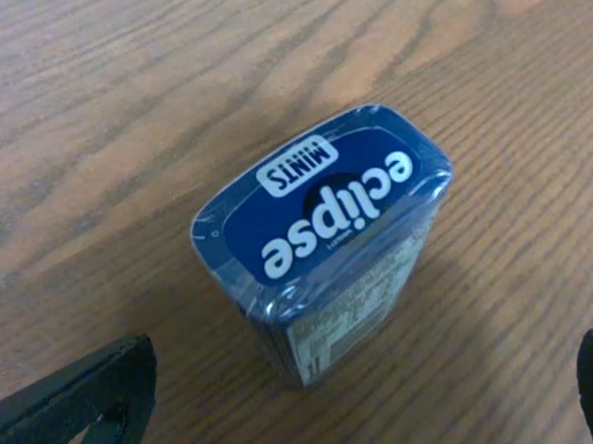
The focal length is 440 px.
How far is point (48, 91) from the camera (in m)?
0.170
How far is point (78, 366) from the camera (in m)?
0.077
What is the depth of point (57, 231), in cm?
14.1
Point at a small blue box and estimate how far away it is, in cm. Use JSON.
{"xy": [309, 234], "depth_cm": 6.2}
